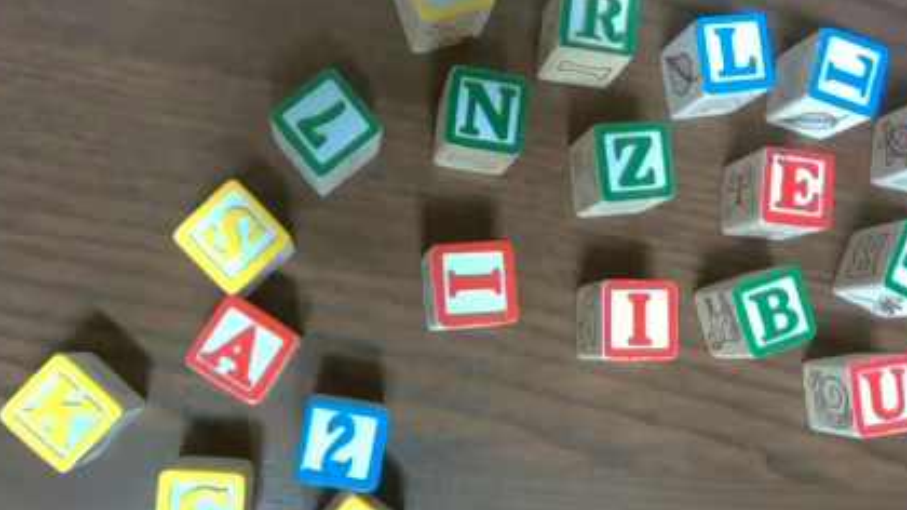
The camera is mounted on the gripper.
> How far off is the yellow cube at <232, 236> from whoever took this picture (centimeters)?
24.7
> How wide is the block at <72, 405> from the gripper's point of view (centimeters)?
3.6
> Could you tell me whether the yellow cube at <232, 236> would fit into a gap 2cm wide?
no
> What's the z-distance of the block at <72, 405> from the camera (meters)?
0.239
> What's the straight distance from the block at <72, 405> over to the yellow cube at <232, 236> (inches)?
3.1
